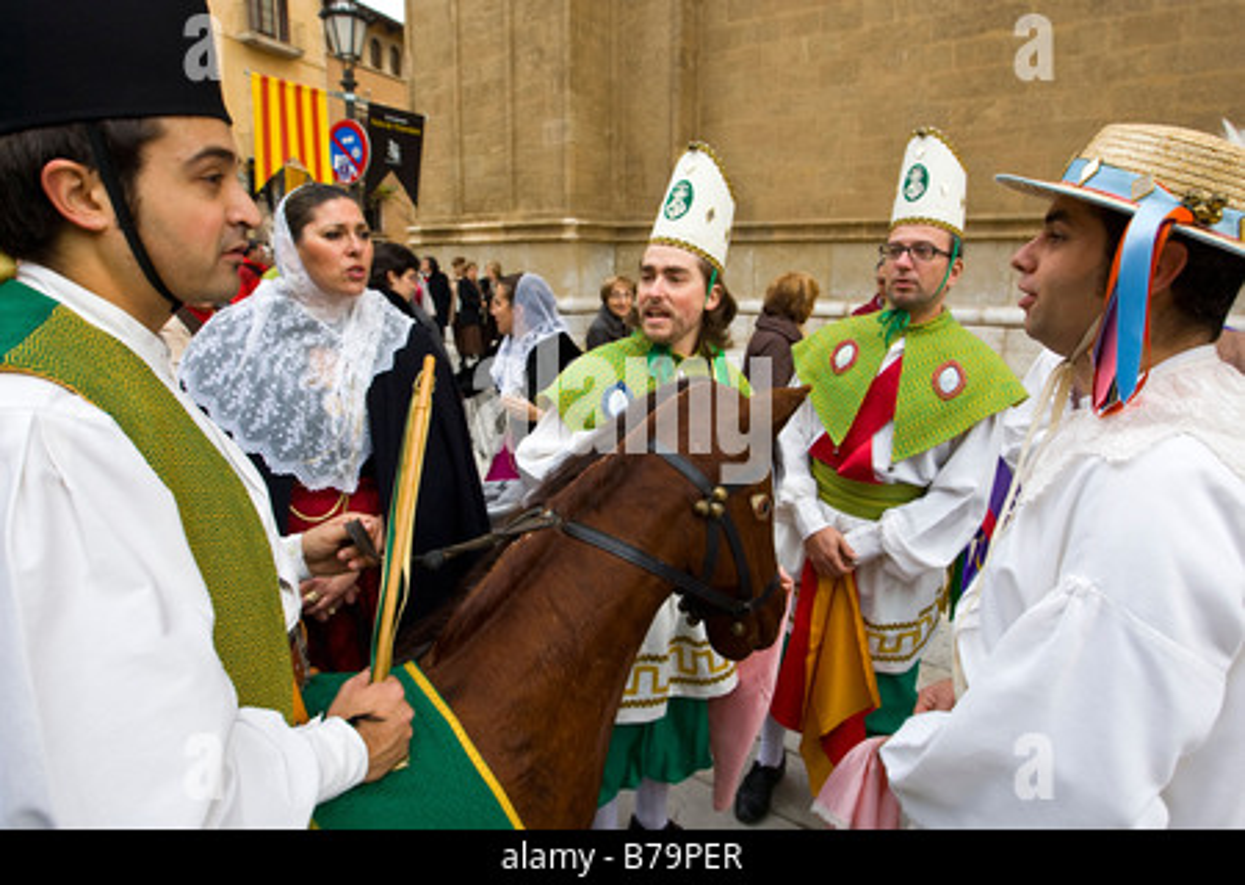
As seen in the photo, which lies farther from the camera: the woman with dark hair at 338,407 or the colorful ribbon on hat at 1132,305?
woman with dark hair
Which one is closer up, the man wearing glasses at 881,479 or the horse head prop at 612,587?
horse head prop
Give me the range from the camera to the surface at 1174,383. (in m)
1.131
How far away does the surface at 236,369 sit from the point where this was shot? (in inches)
76.5
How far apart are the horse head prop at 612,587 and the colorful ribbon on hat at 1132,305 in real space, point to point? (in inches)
31.1
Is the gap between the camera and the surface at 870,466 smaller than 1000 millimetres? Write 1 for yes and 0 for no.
0
